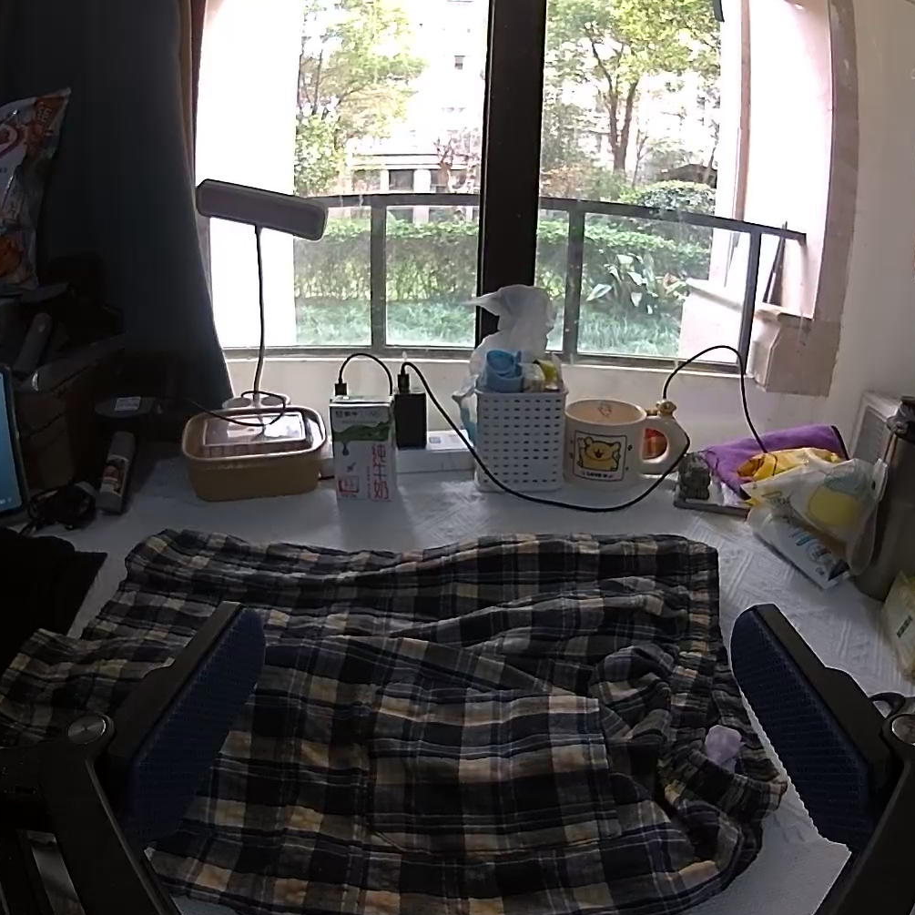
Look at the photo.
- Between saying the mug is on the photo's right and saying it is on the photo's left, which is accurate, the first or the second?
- the first
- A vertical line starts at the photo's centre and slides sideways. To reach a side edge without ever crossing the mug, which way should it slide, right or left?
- left
